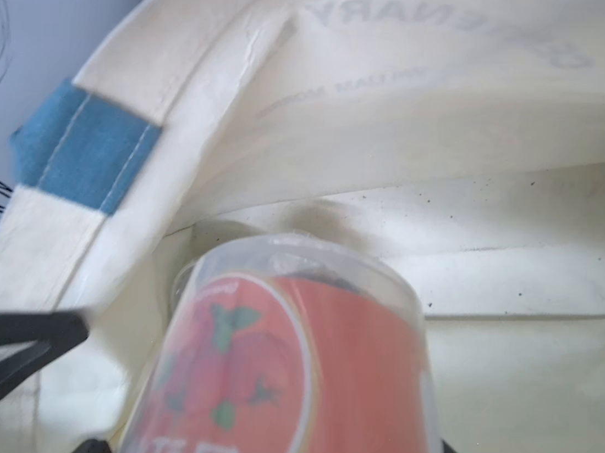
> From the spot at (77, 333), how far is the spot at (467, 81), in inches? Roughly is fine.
around 7 in
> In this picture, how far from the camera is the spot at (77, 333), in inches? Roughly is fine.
around 6 in
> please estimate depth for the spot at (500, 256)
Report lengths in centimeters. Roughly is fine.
around 29 cm
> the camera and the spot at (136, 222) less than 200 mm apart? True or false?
true
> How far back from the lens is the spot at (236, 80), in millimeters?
around 123 mm
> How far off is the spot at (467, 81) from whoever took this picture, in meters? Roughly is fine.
around 0.15 m
